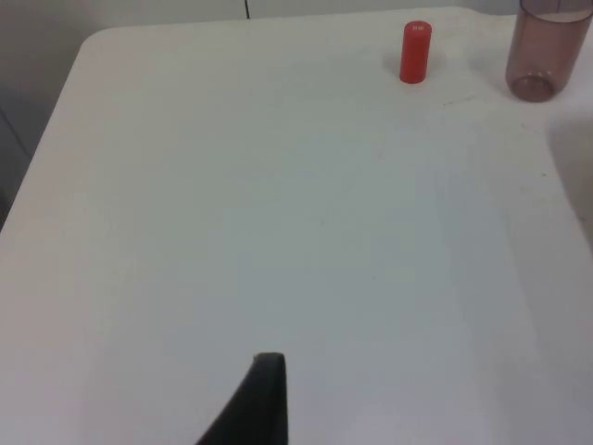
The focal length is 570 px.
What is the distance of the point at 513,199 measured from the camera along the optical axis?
517 millimetres

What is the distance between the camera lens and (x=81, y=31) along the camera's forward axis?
0.773m

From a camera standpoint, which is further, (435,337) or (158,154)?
(158,154)

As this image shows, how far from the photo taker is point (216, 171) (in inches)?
22.26

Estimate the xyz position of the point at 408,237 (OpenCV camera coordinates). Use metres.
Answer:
(0.094, 0.004, 0.496)

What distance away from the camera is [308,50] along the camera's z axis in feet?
2.284

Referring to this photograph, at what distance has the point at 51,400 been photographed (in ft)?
1.364

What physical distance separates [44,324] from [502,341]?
0.357 m

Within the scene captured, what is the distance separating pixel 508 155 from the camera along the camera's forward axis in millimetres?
555

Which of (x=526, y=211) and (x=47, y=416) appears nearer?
(x=47, y=416)

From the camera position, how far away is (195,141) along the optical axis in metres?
0.598

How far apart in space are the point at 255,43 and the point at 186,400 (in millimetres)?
470

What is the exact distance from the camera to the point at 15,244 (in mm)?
518

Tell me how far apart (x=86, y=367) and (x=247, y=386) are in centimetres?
34.4

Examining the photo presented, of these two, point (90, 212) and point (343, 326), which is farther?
point (90, 212)

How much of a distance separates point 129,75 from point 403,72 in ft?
1.061

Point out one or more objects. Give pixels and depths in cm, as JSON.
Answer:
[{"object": "translucent purple cup", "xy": [546, 46], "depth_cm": 54.8}, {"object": "red cylinder", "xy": [415, 52], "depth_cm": 61.1}]

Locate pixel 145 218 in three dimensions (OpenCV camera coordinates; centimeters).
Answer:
(-14.3, -1.3, 52.9)
